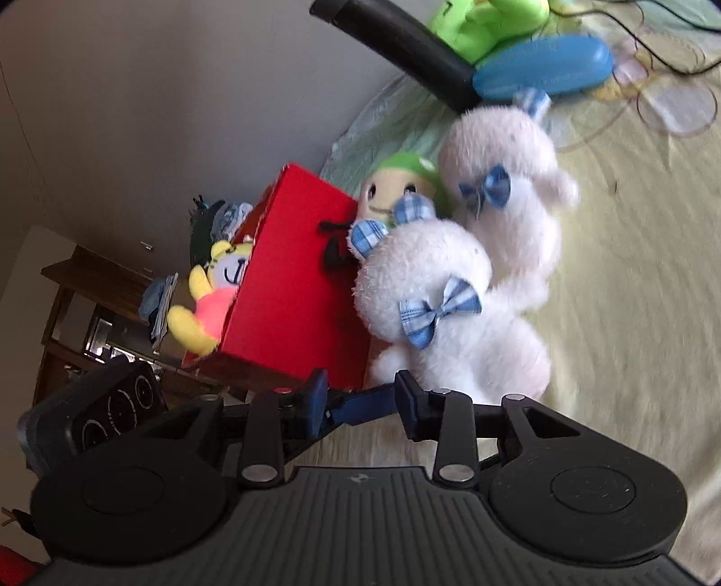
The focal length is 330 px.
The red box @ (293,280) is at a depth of 0.27 metres.
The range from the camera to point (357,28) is 0.25 metres.
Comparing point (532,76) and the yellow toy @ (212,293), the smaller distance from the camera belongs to point (532,76).
